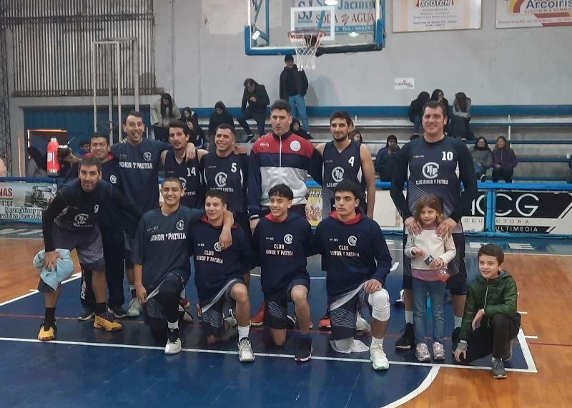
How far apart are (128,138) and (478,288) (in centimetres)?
368

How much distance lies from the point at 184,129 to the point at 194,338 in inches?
78.1

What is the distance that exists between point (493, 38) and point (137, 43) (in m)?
10.0

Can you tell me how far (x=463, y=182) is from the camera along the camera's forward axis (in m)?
5.13

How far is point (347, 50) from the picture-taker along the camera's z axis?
1062cm

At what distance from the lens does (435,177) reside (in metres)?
5.05

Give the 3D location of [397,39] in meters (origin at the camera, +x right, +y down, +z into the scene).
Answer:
(2.99, -4.41, 16.00)

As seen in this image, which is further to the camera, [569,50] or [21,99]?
[21,99]

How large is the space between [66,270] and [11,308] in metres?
1.61

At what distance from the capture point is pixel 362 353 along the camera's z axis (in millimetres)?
5008

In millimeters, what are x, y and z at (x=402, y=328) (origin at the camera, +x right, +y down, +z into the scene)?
(1132, 1201, 5770)

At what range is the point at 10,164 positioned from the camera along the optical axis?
1859cm

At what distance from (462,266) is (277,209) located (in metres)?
1.66

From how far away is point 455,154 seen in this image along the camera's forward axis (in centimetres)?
504

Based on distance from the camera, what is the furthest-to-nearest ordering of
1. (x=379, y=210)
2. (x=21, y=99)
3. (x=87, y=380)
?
(x=21, y=99) → (x=379, y=210) → (x=87, y=380)

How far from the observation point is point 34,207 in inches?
520

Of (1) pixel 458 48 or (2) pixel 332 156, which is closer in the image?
(2) pixel 332 156

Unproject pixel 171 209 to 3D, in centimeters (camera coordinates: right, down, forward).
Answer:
(-103, 5, 537)

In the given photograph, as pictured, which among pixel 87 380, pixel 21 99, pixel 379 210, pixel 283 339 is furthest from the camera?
pixel 21 99

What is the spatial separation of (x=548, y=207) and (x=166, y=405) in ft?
30.8

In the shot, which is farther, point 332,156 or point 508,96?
point 508,96

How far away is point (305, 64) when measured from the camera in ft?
51.4

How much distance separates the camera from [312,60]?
14.5 metres
